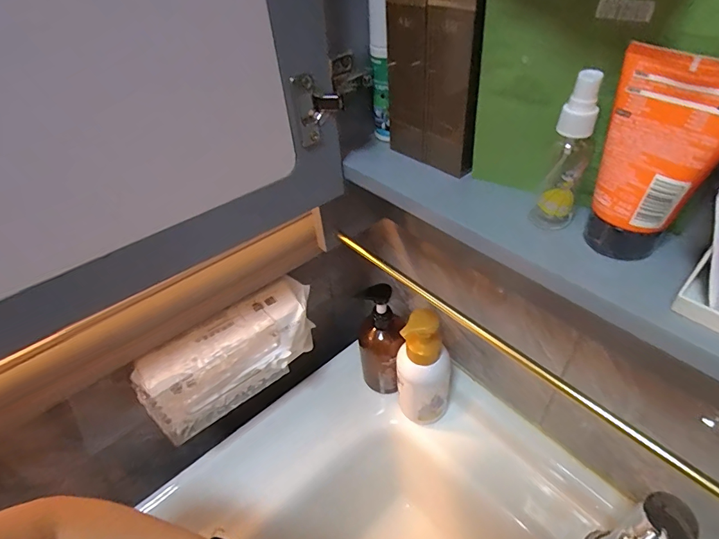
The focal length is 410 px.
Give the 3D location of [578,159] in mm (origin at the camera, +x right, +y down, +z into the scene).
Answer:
(154, -77, 290)

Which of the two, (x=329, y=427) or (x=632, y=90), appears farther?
(x=329, y=427)

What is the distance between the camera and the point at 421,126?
420mm

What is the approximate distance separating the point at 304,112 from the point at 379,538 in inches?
24.64

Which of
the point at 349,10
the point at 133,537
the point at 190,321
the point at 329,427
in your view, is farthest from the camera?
the point at 329,427

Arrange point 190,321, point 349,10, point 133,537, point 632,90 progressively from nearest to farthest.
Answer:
point 632,90
point 133,537
point 349,10
point 190,321

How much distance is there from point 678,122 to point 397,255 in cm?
43.4

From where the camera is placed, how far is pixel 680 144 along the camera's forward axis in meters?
0.241

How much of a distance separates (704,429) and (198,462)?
2.022 ft

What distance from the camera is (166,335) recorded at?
1.623 feet

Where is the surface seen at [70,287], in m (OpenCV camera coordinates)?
(-0.226, 0.014, 0.322)

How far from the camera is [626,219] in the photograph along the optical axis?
27.5cm

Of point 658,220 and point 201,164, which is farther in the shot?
point 201,164

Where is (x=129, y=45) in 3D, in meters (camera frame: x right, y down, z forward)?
(-0.084, -0.083, 0.152)

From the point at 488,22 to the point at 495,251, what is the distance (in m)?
0.171

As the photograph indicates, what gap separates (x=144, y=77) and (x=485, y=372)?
0.546m

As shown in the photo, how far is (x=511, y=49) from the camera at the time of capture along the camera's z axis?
29.3 cm

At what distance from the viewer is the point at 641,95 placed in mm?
251

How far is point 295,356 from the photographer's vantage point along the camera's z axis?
60.5 cm

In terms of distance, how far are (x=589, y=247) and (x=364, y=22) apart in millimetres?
291

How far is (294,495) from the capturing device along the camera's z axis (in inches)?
24.01

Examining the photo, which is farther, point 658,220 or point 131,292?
point 131,292

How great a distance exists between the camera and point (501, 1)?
0.891ft
